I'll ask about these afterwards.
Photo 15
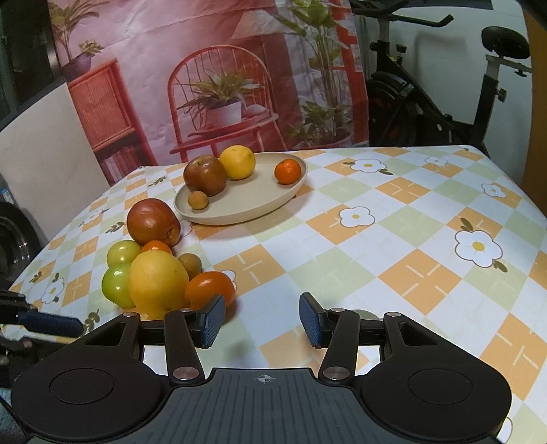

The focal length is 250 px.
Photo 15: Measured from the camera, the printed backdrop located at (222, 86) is 33 in away.
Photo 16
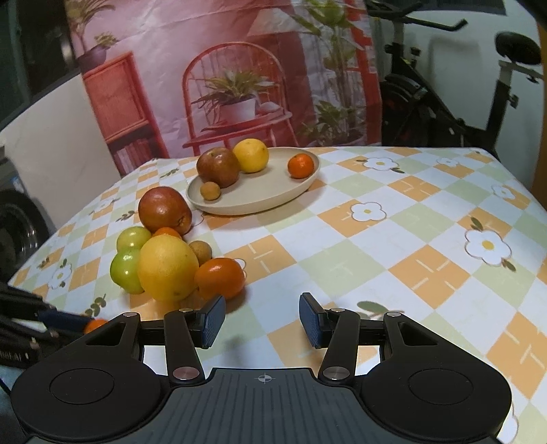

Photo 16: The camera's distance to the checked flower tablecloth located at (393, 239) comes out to 9 in.
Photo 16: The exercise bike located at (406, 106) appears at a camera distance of 38 in.
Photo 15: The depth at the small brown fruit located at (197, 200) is 14 in.
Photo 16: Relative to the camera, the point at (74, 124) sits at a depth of 35 in.
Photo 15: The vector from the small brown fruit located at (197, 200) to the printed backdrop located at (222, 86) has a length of 28 in.
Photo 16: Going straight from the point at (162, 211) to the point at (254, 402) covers 10 in.
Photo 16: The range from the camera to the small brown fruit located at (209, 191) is 14 in.
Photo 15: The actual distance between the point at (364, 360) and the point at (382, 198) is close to 8 in.
